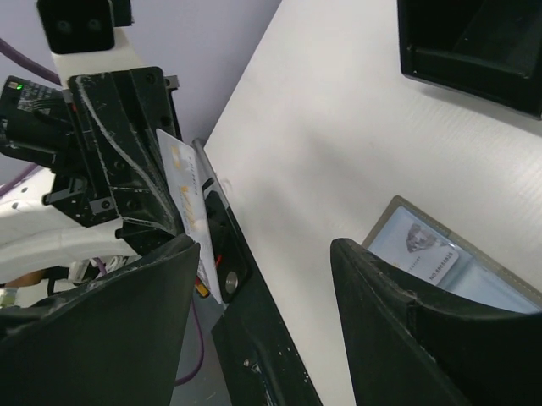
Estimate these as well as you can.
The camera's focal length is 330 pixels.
Camera-to-point <505, 22> range (inches)? Just the number. 10.0
How long would a straight line from point <73, 14> to the pale card at pixel <185, 194> be (inches)? Just the number. 5.8
I want the one farther from the camera, the pale card at pixel <185, 194> or point <398, 177>. point <398, 177>
